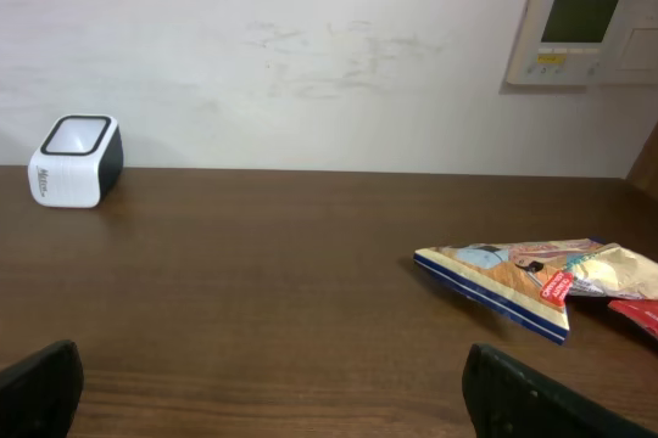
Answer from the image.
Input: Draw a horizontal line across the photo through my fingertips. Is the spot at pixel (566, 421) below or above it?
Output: below
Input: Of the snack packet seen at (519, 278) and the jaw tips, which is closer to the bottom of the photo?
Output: the jaw tips
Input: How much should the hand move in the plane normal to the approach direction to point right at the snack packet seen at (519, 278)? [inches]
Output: 7.6 in to the right and 3.9 in down
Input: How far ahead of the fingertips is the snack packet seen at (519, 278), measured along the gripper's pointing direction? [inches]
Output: 7.4 in
